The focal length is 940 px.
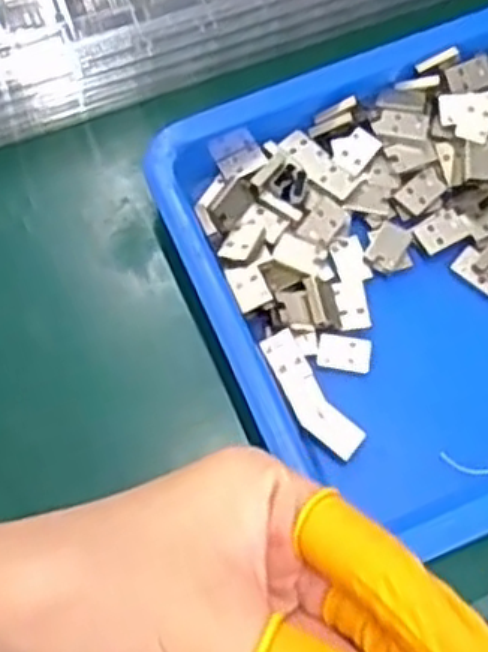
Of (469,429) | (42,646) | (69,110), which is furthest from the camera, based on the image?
(69,110)

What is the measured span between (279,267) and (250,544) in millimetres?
131

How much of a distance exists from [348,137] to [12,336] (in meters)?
0.147

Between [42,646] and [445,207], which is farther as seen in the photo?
[445,207]

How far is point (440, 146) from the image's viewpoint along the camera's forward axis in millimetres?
355

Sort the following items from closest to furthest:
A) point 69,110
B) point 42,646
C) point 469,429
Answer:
point 42,646
point 469,429
point 69,110

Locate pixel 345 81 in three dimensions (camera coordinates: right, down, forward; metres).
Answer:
(0.039, -0.094, 0.357)

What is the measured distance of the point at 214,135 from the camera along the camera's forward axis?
1.160ft

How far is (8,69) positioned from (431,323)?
18.1 cm

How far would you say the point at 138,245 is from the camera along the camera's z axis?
0.357 m

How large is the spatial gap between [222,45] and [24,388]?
6.24 inches

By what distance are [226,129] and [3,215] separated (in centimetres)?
9.5

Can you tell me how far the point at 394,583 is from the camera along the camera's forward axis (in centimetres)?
22.5

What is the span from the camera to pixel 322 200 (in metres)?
0.346

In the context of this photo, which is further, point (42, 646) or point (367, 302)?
point (367, 302)

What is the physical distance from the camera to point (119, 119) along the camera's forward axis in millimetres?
384

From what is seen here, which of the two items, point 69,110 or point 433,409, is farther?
point 69,110

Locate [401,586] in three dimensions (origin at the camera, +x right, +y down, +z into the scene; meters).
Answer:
(0.035, 0.058, 0.224)

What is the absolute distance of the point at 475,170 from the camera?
1.156ft

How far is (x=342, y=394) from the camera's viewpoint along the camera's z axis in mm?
331

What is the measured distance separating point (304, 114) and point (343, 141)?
19mm

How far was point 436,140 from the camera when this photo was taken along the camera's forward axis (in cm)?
35.7

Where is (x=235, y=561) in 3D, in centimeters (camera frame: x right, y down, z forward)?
(-0.2, 5.4, 22.8)
